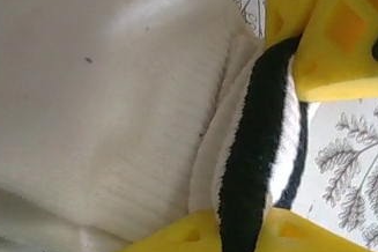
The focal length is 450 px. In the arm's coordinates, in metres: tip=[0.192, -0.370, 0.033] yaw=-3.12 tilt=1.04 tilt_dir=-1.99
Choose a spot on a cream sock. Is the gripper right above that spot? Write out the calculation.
Cream sock: pixel (30, 23)
Where the gripper would land: (237, 236)
Offset right in the picture ≈ -0.045 m
Offset up in the picture ≈ 0.045 m
Picture right, in the arm's axes = (cos(yaw), sin(yaw)) = (cos(-3.12), sin(-3.12)) = (-1.000, -0.022)
Picture up, in the arm's axes = (-sin(yaw), cos(yaw)) = (0.022, -1.000)
Move = offset right × picture right + offset up × picture up = -0.045 × (-1.000, -0.022) + 0.045 × (0.022, -1.000) = (0.046, -0.044) m
Target = tip + move = (0.192, -0.370) + (0.046, -0.044) = (0.238, -0.414) m
Distance to move = √(0.046² + (-0.044)²) = 0.064 m
Lined up (within 0.02 m)? 0.064 ≥ 0.02, so no
